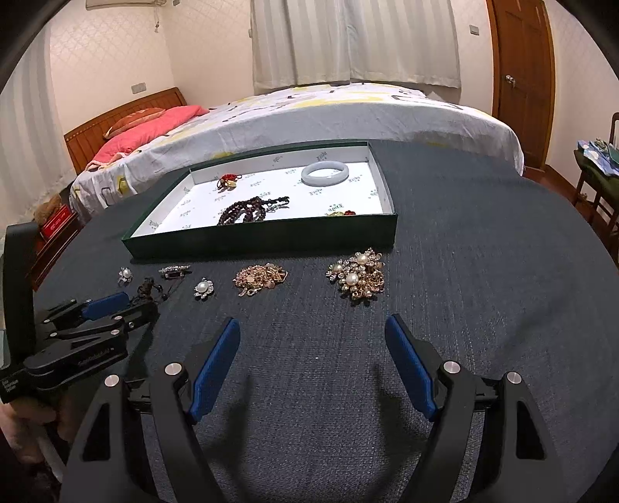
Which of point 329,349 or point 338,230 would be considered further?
point 338,230

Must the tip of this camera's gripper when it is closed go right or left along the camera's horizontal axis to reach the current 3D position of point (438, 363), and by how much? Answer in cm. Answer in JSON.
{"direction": "right", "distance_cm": 4.6}

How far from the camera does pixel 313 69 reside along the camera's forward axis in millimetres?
1391

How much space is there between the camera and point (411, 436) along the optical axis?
97 millimetres

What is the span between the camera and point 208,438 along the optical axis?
107 millimetres

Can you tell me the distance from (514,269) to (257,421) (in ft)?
0.799

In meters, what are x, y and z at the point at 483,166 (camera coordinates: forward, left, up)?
(0.348, -0.331, 0.181)

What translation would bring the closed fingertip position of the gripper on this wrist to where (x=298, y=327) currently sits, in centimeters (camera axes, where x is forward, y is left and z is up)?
(3.4, 1.1, -1.2)

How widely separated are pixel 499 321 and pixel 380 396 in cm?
10.8

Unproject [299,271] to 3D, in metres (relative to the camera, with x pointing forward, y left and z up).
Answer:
(0.203, 0.012, -0.011)

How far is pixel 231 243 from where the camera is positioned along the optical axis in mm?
222

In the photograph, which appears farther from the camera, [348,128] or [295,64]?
[295,64]

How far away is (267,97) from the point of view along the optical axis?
1.272 m

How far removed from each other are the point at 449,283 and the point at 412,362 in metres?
0.117

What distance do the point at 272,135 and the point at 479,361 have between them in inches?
24.46

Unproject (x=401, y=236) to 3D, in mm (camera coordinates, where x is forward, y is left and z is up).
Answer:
(217, -85, 22)

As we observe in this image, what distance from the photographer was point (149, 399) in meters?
0.058

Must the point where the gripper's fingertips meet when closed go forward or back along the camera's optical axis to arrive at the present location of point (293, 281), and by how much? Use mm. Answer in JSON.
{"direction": "forward", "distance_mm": 66}

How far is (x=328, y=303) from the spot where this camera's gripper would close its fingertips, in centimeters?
4.8

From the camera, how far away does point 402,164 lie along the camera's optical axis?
34.9 cm

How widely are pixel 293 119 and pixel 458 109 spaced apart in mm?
456

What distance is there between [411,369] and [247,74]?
7.419 ft

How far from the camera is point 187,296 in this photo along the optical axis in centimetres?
19.8

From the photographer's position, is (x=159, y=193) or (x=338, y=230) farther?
(x=159, y=193)

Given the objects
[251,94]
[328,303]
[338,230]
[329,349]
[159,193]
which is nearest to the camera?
[329,349]

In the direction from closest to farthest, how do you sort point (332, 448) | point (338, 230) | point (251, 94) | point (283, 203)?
point (332, 448) < point (338, 230) < point (283, 203) < point (251, 94)

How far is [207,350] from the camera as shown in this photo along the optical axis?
83 mm
